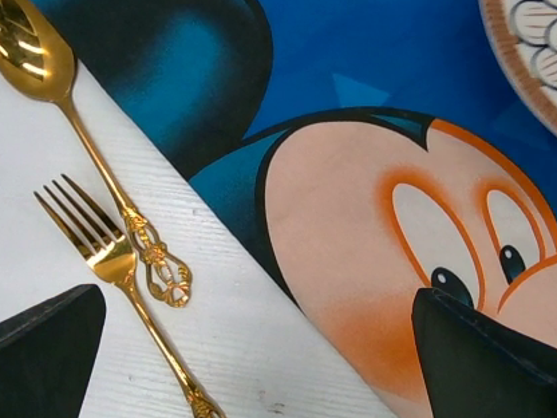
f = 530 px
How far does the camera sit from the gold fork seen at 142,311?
11.5 in or so.
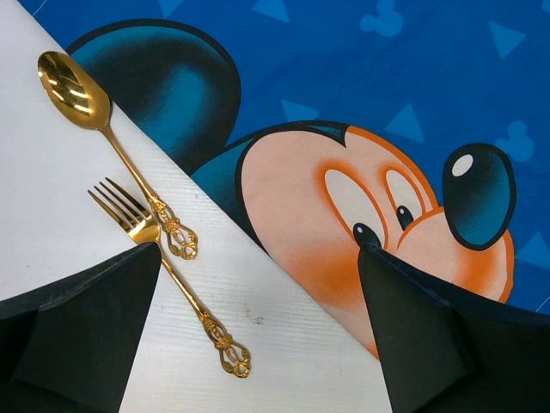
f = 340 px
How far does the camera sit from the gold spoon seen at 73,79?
10.6 in or so.
